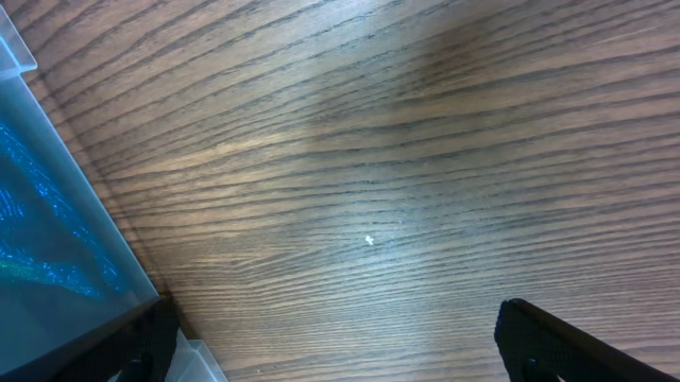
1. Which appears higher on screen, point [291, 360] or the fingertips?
The fingertips
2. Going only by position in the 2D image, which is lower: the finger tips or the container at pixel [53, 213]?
The finger tips
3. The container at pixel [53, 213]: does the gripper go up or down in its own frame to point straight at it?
Down
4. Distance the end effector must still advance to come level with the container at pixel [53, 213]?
Roughly 10.8 cm
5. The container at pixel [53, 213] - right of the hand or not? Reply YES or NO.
NO
